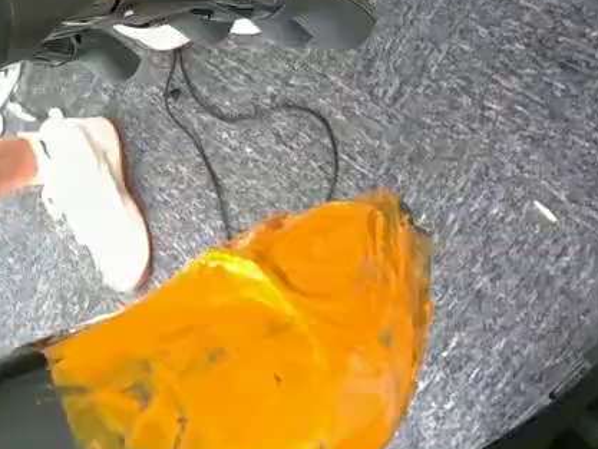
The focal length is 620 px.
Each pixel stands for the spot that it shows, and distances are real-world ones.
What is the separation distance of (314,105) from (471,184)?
7.99 inches

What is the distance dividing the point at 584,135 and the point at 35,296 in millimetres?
850

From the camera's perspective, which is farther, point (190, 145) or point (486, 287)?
point (190, 145)

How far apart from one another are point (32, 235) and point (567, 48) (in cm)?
84.8

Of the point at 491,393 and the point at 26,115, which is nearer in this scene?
the point at 491,393

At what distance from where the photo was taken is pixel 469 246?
0.628 m

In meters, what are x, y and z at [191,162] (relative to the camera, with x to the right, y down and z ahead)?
(-0.148, -0.084, 0.827)

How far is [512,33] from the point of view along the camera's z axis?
601 millimetres

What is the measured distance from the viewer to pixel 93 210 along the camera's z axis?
0.856 metres

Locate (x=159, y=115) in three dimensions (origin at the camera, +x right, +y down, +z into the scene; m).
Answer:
(-0.201, -0.157, 0.859)

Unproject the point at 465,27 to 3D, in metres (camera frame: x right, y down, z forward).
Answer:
(0.163, -0.196, 0.626)

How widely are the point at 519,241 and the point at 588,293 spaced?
0.230 feet

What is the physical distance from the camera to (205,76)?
0.814m

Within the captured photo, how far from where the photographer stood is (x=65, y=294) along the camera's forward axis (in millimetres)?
967

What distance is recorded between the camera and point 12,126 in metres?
1.056

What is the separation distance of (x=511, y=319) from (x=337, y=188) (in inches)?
8.77

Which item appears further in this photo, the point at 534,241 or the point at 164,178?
the point at 164,178

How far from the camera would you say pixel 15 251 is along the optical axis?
104.4 centimetres

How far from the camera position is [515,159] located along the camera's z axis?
603mm

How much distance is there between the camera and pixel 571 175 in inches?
22.76

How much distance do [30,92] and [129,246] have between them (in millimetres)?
392
